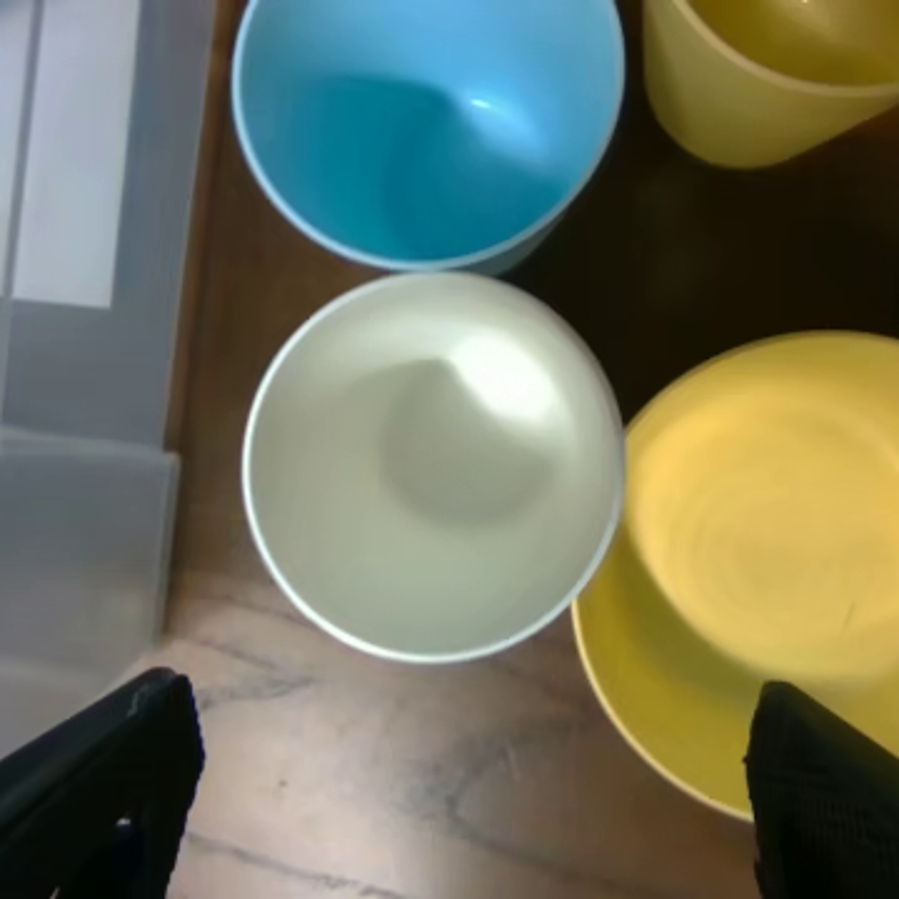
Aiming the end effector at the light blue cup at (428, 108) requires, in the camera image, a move up.
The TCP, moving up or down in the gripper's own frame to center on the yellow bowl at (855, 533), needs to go 1.9 in down.
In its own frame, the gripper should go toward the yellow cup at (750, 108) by 2.4 in right and 2.6 in up.
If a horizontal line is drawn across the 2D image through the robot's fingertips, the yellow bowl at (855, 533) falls above it.
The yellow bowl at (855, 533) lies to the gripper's right.
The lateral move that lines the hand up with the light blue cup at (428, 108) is 0.4 in left.
